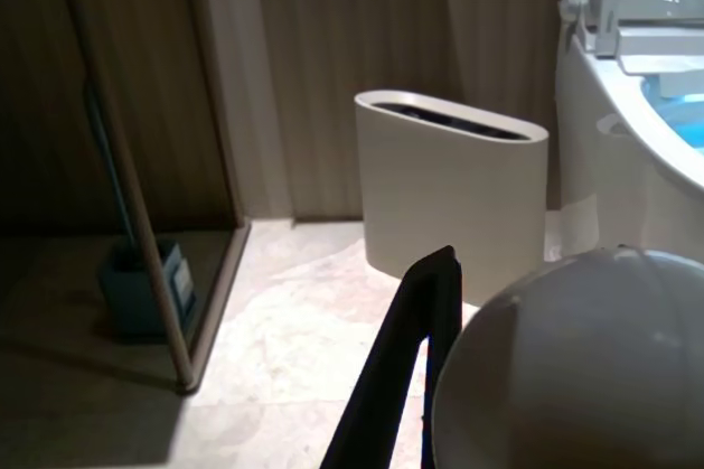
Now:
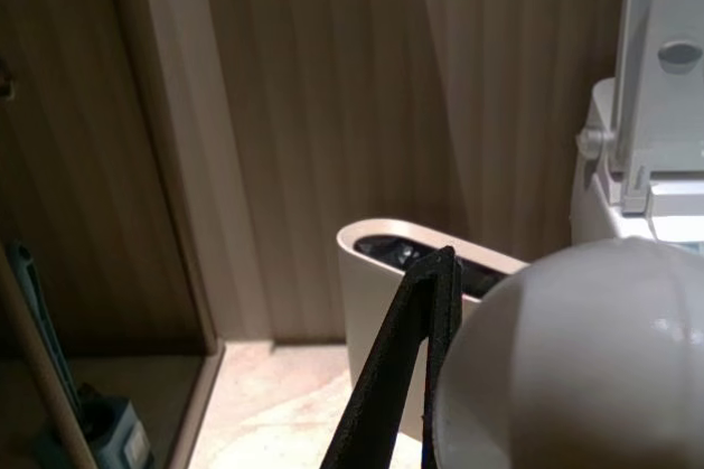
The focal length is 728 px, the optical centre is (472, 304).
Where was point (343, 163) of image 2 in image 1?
[357, 45]
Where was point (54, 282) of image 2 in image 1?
[101, 160]
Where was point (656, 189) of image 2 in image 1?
[624, 33]
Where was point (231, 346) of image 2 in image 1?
[256, 223]
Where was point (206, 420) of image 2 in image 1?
[238, 275]
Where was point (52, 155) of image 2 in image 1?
[105, 35]
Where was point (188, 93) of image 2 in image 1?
out of view
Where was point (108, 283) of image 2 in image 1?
[148, 161]
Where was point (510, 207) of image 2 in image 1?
[503, 88]
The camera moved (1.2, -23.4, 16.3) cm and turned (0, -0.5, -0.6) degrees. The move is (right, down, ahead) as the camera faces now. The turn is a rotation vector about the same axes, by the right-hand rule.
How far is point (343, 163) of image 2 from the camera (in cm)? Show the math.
In image 1: (357, 45)
Lens distortion: small
Corrected for the turn = (357, 45) rotated by (0, 0.5, 0.6) degrees = (366, 44)
Shift in y = 44 - 163 = -119 px
Pixels from centre = 44 - 304 = -260 px
Depth = (focal length * move down - pixels from centre * move ahead) / shift = (728 * (-23.4) - (-260) * 16.3) / (-119) = (-17035.2 - (-4238)) / (-119) = -12797.2 / (-119) = 107.5 cm
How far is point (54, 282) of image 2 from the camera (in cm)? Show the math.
In image 1: (101, 160)
Lens distortion: small
Corrected for the turn = (101, 160) rotated by (0, 0.5, 0.6) degrees = (110, 157)
Shift in y = 157 - 282 = -125 px
Pixels from centre = 157 - 304 = -147 px
Depth = (focal length * move down - pixels from centre * move ahead) / shift = (728 * (-23.4) - (-147) * 16.3) / (-125) = (-17035.2 - (-2396.1)) / (-125) = -14639.1 / (-125) = 117.1 cm
